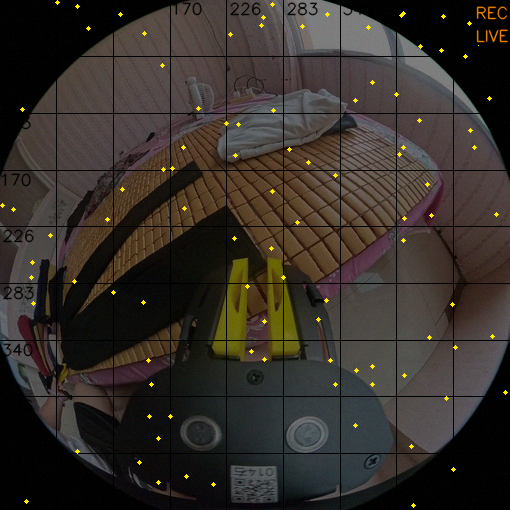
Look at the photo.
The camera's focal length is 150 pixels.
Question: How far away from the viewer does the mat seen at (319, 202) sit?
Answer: 8.0 inches

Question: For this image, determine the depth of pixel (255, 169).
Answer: 10.6 inches

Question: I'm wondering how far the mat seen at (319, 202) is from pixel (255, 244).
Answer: 4.6 inches

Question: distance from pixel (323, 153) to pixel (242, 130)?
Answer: 8.2 inches

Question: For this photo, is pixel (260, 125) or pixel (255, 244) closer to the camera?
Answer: pixel (255, 244)

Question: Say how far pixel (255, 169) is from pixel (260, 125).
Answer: 5.5 inches

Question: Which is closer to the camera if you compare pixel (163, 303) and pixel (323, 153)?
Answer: pixel (163, 303)

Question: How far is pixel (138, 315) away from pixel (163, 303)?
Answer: 2.6 inches

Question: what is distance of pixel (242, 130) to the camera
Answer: 11.5 inches

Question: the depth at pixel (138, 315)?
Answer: 7.7 inches

